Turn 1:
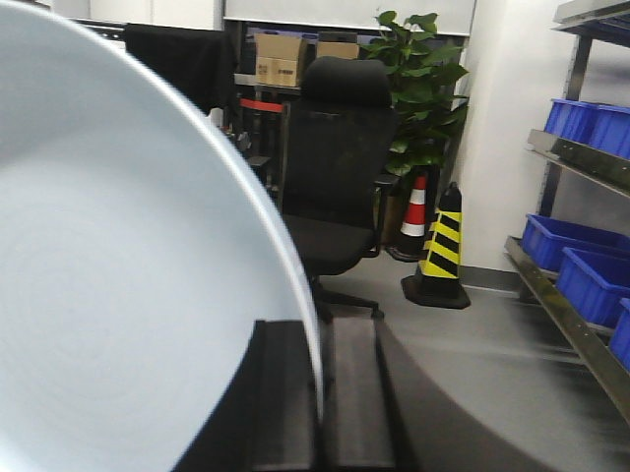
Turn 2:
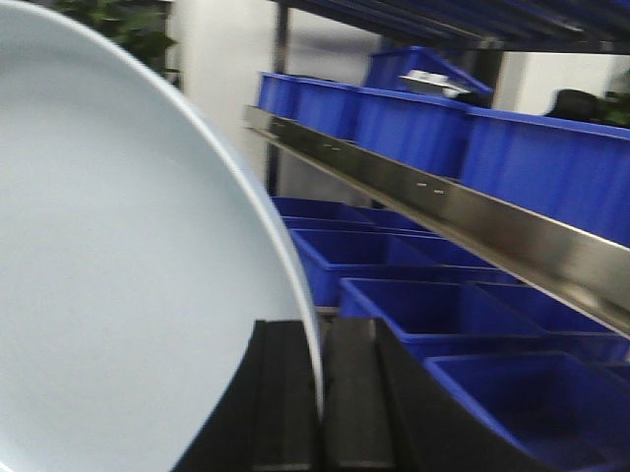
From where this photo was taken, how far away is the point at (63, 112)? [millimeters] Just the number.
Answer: 143
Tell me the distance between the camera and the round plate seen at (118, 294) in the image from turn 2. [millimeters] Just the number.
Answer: 146
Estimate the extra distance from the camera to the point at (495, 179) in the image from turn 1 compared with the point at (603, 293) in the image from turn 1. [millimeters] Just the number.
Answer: 950
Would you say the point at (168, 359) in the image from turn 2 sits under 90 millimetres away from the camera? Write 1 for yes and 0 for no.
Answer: 0
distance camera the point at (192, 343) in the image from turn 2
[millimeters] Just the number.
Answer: 143
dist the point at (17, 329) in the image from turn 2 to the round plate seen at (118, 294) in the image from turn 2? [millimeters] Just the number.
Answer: 39
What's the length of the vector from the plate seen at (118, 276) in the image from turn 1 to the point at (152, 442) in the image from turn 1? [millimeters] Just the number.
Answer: 47
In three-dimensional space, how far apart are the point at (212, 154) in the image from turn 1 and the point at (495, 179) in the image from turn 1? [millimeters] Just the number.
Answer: 2611
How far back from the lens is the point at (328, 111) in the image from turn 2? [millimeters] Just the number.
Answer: 1474
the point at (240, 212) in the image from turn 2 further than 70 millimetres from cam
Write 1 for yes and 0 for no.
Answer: 1
